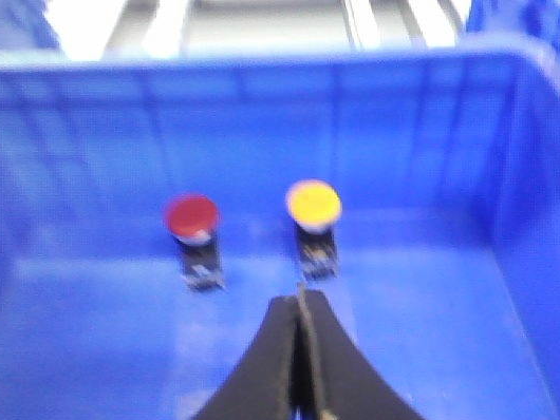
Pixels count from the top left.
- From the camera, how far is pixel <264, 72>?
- 0.365 meters
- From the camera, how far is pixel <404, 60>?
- 0.361 meters
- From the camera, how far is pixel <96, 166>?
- 0.424 meters
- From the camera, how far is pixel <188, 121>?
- 0.394 meters
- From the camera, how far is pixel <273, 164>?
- 0.426 meters
